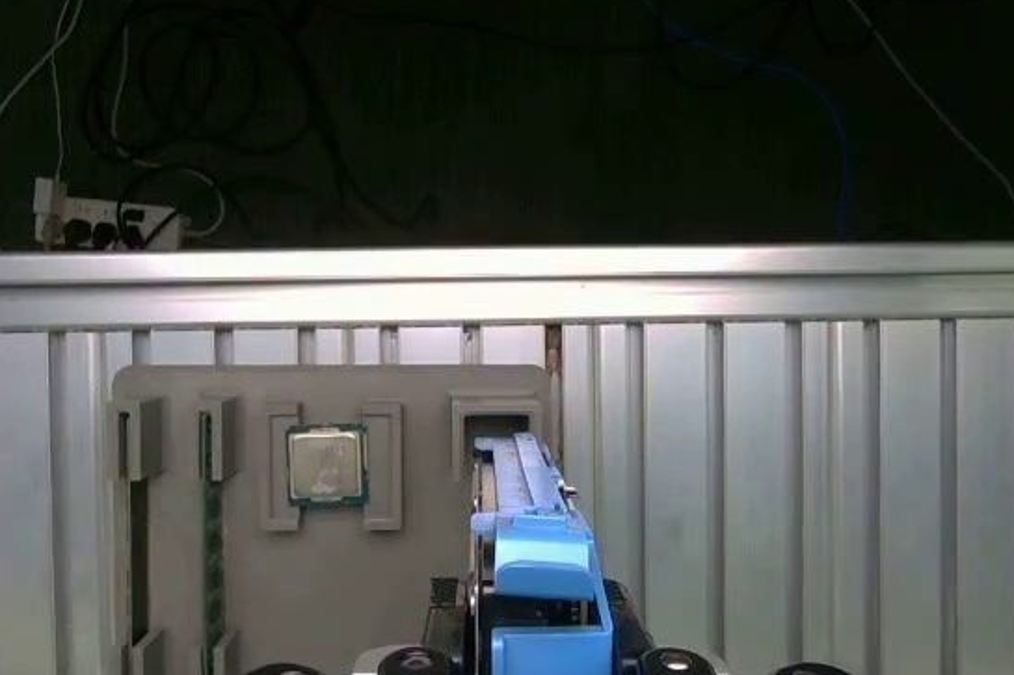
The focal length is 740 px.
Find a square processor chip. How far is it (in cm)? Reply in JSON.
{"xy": [326, 456], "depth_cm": 33.6}
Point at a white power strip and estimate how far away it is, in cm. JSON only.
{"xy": [56, 207], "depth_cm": 115.4}
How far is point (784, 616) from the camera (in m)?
0.366
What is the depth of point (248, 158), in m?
1.180
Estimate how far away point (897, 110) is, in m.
1.214
